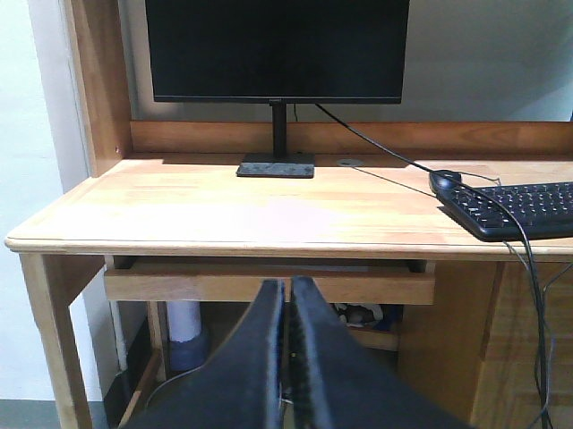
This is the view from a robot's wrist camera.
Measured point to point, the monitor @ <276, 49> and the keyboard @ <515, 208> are 21.7in apart.
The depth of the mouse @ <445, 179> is 34.3in.
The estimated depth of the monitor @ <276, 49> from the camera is 36.6in.
